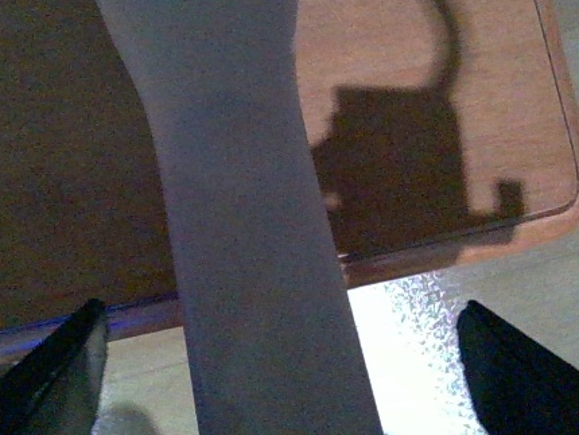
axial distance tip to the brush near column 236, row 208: 5 millimetres.
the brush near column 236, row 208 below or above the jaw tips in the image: Above.
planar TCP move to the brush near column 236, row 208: Left by 8 millimetres, then up by 22 millimetres.
